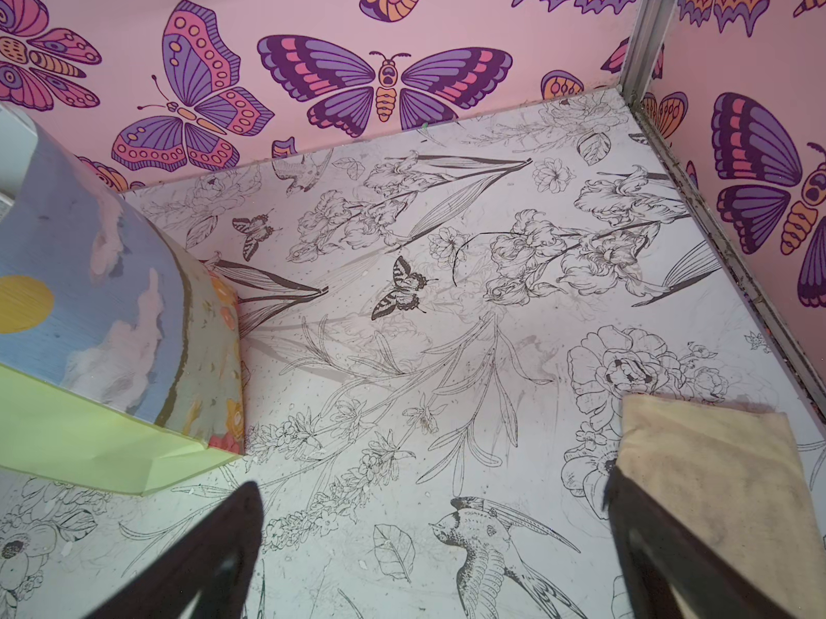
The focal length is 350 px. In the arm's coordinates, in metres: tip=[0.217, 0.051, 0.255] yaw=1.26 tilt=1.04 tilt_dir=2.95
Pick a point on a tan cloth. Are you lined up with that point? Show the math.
Tan cloth: at (716, 460)
Going straight down, the gripper lands at: (489, 528)
Gap right in the image ≈ 0.188 m
Gap up in the image ≈ 0.045 m
Image right, in the arm's axes = (cos(yaw), sin(yaw)) = (cos(1.26), sin(1.26)) = (0.306, 0.952)
Image up, in the arm's axes = (-sin(yaw), cos(yaw)) = (-0.952, 0.306)
Move = gap right × image right + gap up × image up = 0.188 × (0.306, 0.952) + 0.045 × (-0.952, 0.306) = (0.015, 0.193) m
New position = tip + move = (0.217, 0.051) + (0.015, 0.193) = (0.232, 0.244) m
Length of the move = √(0.015² + 0.193²) = 0.194 m
Lined up (within 0.02 m)? 0.194 ≥ 0.02, so no
